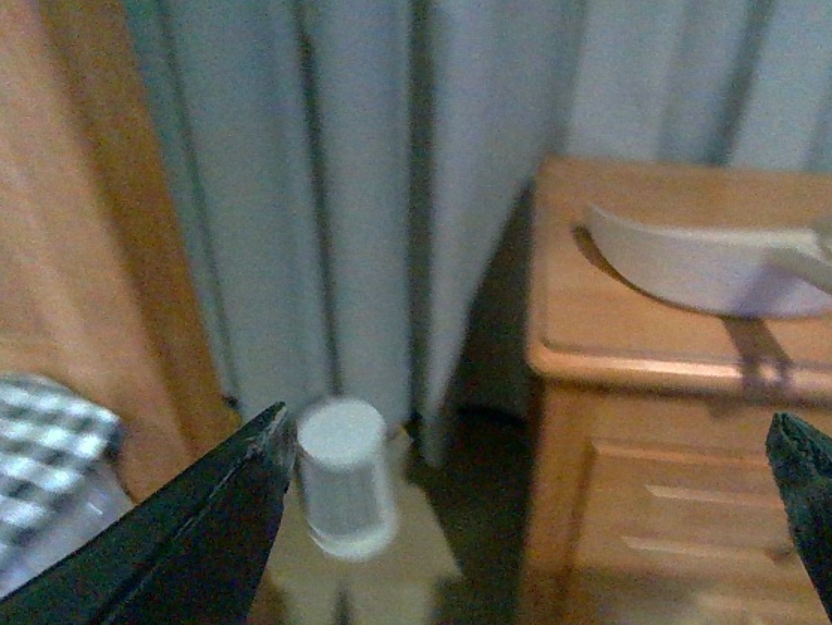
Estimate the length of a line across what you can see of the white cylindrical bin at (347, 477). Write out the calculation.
Physical size ≈ 22.3 cm
Edges: (332, 398), (363, 559)
Apparent size = √((363 − 332)² + (559 − 398)²) = 164 px
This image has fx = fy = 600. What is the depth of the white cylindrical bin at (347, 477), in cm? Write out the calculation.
Depth = focal length × physical size ÷ apparent size = 600 × 22.3 ÷ 164 = 81.6 cm
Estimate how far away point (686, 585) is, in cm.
52.0
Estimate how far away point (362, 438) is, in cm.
79.1
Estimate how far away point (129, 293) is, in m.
0.315
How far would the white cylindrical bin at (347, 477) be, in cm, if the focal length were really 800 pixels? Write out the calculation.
Depth = focal length × physical size ÷ apparent size = 800 × 22.3 ÷ 164 = 108.8 cm
